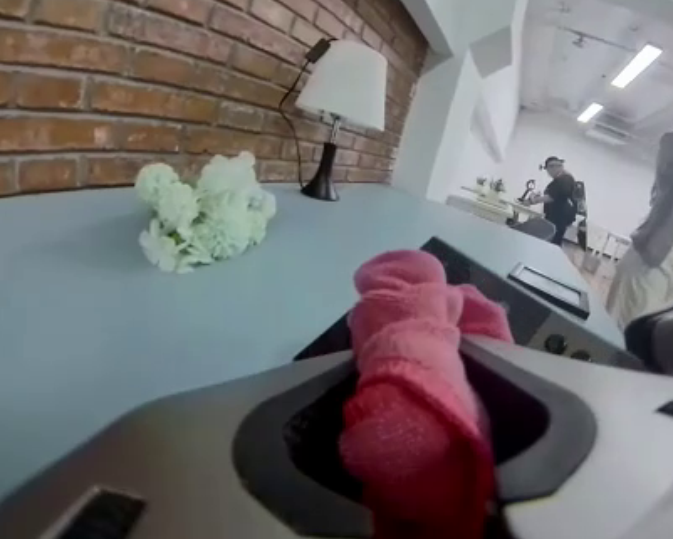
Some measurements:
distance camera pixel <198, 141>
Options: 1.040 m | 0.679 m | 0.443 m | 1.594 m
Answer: 0.443 m
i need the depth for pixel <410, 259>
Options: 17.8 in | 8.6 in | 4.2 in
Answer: 4.2 in
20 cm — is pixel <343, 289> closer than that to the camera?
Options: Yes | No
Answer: No
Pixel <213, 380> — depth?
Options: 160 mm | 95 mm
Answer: 160 mm
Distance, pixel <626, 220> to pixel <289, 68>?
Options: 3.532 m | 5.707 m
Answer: 5.707 m
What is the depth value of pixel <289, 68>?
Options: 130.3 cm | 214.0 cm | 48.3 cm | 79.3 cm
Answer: 48.3 cm
